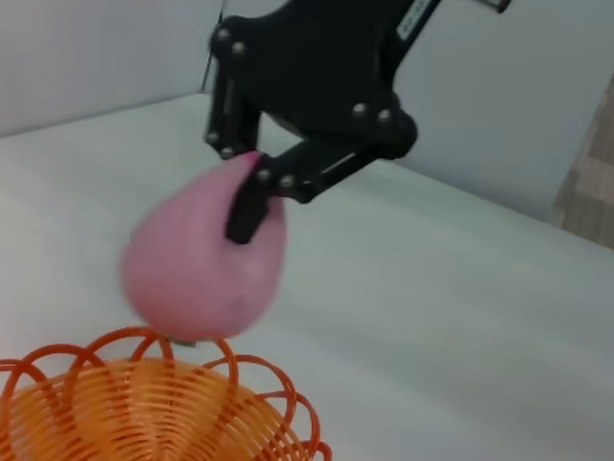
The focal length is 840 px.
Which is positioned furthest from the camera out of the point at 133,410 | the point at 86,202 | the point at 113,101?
the point at 113,101

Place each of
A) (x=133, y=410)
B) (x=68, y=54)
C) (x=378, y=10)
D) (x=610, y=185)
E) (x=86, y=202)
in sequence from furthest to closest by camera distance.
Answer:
(x=610, y=185), (x=68, y=54), (x=86, y=202), (x=133, y=410), (x=378, y=10)

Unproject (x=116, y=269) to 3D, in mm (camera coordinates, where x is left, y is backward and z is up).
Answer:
(113, -497, -23)

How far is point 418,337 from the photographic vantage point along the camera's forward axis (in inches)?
20.85

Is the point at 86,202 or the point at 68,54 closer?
the point at 86,202

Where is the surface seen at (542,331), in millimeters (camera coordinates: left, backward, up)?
(-165, -593, -71)

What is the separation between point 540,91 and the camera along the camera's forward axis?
2.661 ft

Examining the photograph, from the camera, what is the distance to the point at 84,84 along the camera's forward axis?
70.9cm

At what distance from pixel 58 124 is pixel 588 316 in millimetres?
449

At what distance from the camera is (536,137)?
826 mm

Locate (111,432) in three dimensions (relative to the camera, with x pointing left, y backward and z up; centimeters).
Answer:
(7.7, -33.3, -8.0)

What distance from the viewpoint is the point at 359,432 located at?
1.366 feet

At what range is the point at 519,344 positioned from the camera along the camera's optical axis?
56.4 cm

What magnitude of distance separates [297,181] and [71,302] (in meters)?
0.21

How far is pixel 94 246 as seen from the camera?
0.52 metres

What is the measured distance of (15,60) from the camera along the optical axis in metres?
0.61

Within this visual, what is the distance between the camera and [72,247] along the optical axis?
50.7cm

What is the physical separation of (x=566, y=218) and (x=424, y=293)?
7.154 feet

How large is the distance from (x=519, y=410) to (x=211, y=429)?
0.676ft

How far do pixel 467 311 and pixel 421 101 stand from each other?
1.061 feet

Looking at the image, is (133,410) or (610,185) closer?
(133,410)

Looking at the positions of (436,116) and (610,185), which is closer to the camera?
(436,116)

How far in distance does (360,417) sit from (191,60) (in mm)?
533
